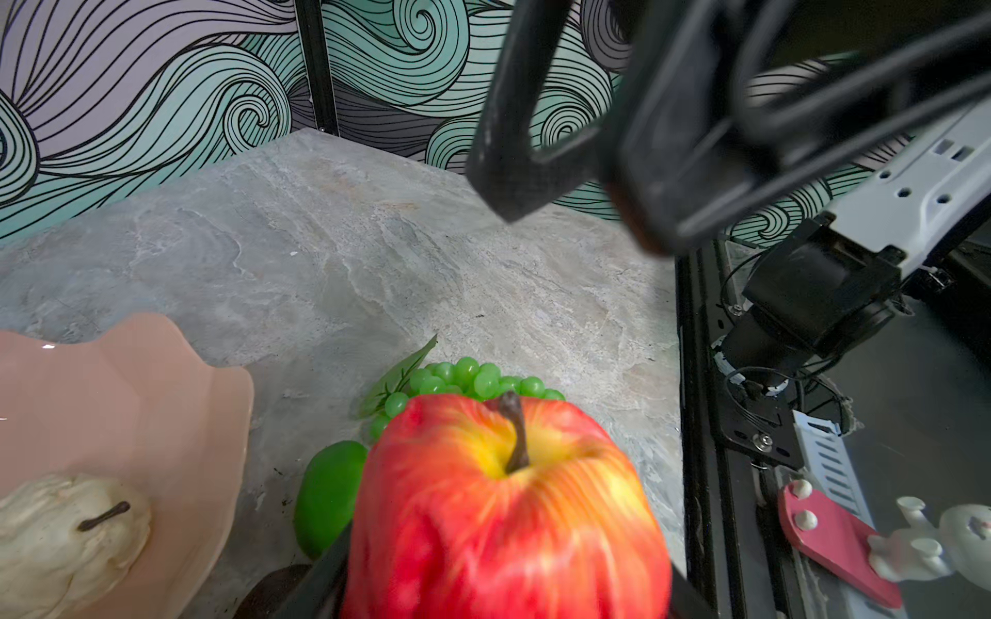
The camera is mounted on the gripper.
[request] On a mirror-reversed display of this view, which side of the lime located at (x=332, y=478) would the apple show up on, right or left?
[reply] left
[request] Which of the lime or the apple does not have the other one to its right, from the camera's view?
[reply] the apple
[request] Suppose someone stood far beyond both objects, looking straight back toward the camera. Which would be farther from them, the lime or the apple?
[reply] the apple
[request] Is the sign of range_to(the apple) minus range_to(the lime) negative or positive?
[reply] negative
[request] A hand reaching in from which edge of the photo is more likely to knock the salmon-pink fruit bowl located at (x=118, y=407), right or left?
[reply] left
